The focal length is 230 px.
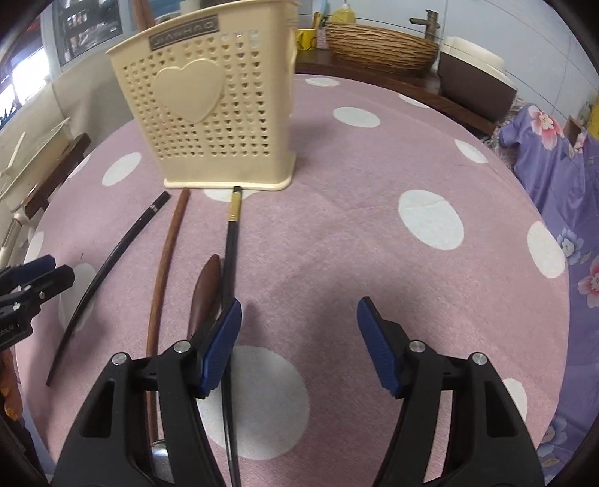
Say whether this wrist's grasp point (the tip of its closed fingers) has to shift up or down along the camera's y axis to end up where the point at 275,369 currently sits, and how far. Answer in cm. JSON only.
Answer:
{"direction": "down", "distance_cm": 3.5}

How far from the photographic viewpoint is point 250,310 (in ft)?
0.44

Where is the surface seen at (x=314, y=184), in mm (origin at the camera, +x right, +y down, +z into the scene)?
(14, -51, 199)

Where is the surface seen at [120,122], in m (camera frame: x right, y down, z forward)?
(-0.771, -0.518, 0.667)

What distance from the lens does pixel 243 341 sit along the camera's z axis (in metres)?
0.12

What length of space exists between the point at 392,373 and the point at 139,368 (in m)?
0.09

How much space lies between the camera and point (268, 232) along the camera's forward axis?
16.9 cm

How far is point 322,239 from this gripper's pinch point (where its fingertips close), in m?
0.06

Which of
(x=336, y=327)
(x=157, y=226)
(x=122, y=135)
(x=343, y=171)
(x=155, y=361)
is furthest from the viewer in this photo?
(x=122, y=135)

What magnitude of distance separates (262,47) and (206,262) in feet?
0.48

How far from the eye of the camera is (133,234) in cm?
16.6

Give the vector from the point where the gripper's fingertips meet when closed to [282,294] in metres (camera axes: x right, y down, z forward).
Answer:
(-0.011, -0.004, 0.013)

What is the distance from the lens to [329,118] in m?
0.28

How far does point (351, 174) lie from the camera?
209mm

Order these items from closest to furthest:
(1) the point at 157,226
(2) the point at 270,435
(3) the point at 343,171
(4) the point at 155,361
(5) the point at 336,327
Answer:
1. (4) the point at 155,361
2. (2) the point at 270,435
3. (5) the point at 336,327
4. (1) the point at 157,226
5. (3) the point at 343,171

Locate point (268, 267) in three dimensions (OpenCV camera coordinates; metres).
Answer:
(-0.020, 0.017, 0.153)

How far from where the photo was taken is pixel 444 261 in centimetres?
15.3

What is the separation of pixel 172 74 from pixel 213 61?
0.03m

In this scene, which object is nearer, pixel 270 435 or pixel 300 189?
pixel 270 435

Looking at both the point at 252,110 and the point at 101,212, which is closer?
the point at 252,110

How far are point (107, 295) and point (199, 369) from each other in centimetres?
14.0

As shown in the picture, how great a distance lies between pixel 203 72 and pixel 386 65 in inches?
24.37

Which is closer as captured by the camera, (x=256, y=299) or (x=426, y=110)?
(x=256, y=299)

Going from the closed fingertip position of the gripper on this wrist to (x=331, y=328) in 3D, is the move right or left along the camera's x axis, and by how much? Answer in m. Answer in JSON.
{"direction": "right", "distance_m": 0.019}

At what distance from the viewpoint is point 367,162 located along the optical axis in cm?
22.0

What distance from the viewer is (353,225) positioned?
172 millimetres

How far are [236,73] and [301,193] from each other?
11.1 centimetres
